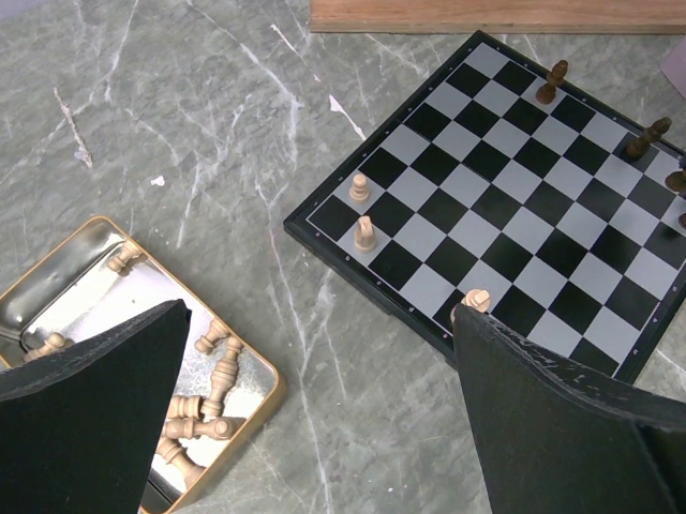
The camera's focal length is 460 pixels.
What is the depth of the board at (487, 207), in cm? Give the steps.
True span: about 28.0 cm
Edges: (370, 136), (670, 320)
Span in pixels = sqrt((670 - 370)^2 + (320 - 136)^2) = 352 px
Distance = focal length * true span / span in pixels = 460 * 28.0 / 352 = 36.6 cm
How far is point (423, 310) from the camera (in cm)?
35.2
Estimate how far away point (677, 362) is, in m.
0.35
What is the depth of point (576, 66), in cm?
46.0
